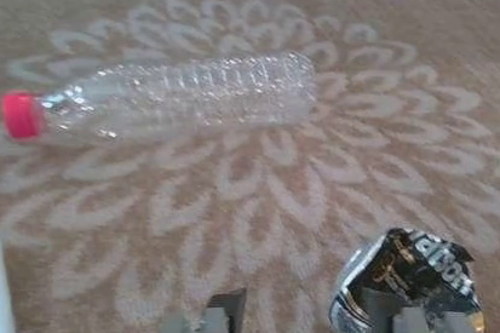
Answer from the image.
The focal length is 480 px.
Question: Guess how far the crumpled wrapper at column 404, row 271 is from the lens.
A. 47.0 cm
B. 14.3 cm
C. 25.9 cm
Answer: C

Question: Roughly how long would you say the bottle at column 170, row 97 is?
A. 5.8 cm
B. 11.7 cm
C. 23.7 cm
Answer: C

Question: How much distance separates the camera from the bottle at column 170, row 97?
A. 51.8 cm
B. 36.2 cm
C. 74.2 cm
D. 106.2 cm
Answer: B

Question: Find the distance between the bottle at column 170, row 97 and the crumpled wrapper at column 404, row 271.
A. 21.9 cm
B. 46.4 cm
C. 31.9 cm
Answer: A

